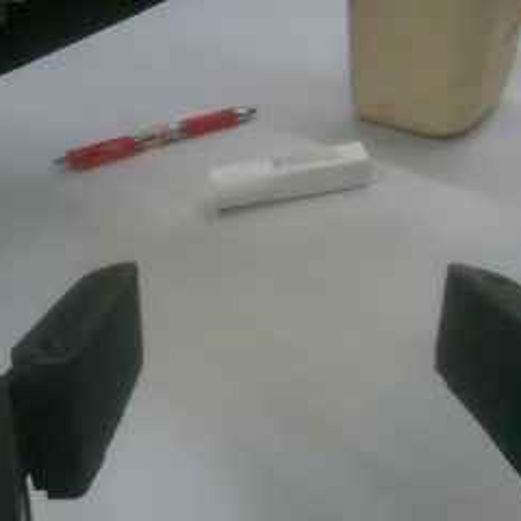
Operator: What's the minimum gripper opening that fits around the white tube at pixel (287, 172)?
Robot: 2.3 centimeters
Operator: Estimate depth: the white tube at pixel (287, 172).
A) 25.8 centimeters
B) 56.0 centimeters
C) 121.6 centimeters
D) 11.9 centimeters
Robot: A) 25.8 centimeters
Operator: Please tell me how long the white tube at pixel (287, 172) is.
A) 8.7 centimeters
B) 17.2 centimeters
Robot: A) 8.7 centimeters
